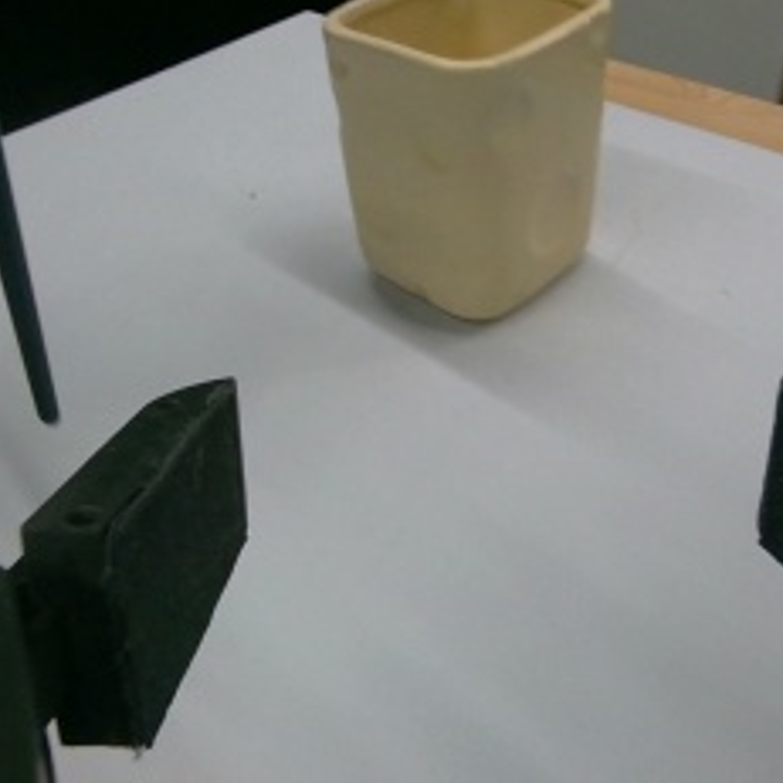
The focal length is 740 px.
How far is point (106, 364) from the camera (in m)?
0.299
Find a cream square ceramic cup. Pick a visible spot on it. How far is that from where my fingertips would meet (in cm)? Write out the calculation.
Where the fingertips would meet: pixel (497, 418), depth ≈ 11.2 cm
Cream square ceramic cup: pixel (472, 211), depth ≈ 25.5 cm
Ahead = object depth - fingertip depth = 25.5 - 11.2 = 14.3 cm
Right of the fingertips ≈ 0.3 cm
Down from the fingertips ≈ -6.3 cm
Straight-line distance = sqrt(ahead^2 + right^2 + down^2) = sqrt(14.3^2 + 0.3^2 + (-6.3)^2) = 15.6 cm
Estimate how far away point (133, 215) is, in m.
0.380
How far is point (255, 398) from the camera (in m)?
0.280
